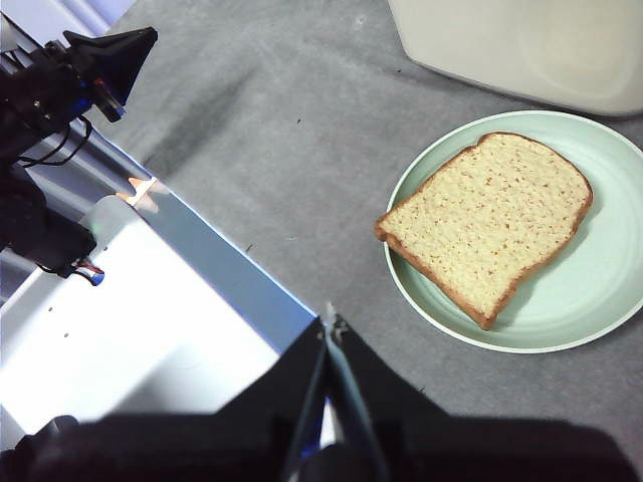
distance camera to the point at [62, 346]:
49 centimetres.
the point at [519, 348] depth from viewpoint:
31 centimetres.
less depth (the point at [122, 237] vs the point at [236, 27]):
The point at [122, 237].
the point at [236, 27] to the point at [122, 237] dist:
33 centimetres.
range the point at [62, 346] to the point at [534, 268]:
47 centimetres.
